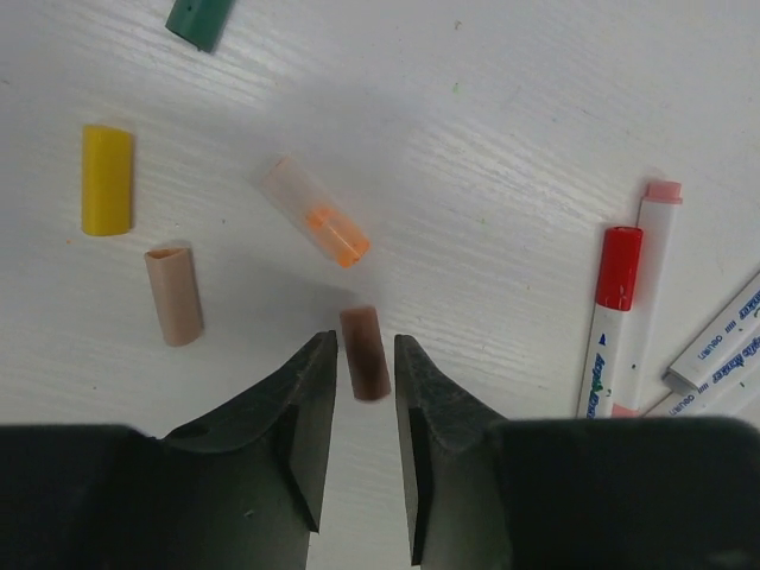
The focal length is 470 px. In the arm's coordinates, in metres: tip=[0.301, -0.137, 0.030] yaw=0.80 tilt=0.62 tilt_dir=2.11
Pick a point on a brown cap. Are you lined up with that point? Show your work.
Brown cap: pixel (371, 380)
Going straight down, the gripper lands at: (359, 328)
Offset right in the image ≈ 0.003 m
Offset up in the image ≈ -0.018 m
Image right, in the arm's axes = (cos(yaw), sin(yaw)) = (cos(0.80), sin(0.80)) = (0.697, 0.717)
Image up, in the arm's axes = (-sin(yaw), cos(yaw)) = (-0.717, 0.697)
Move = offset right × image right + offset up × image up = 0.003 × (0.697, 0.717) + (-0.018) × (-0.717, 0.697) = (0.015, -0.010) m
Goal = tip + move = (0.301, -0.137) + (0.015, -0.010) = (0.316, -0.147) m
Length of the move = √(0.015² + (-0.010)²) = 0.018 m
Lined up (within 0.02 m)? 0.018 < 0.02, so yes
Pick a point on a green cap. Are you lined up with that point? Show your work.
Green cap: pixel (196, 20)
Going straight down, the gripper lands at: (359, 328)
Offset right in the image ≈ -0.042 m
Offset up in the image ≈ 0.093 m
Image right, in the arm's axes = (cos(yaw), sin(yaw)) = (cos(0.80), sin(0.80)) = (0.697, 0.717)
Image up, in the arm's axes = (-sin(yaw), cos(yaw)) = (-0.717, 0.697)
Move = offset right × image right + offset up × image up = -0.042 × (0.697, 0.717) + 0.093 × (-0.717, 0.697) = (-0.096, 0.035) m
Goal = tip + move = (0.301, -0.137) + (-0.096, 0.035) = (0.205, -0.102) m
Length of the move = √((-0.096)² + 0.035²) = 0.102 m
Lined up (within 0.02 m)? 0.102 ≥ 0.02, so no
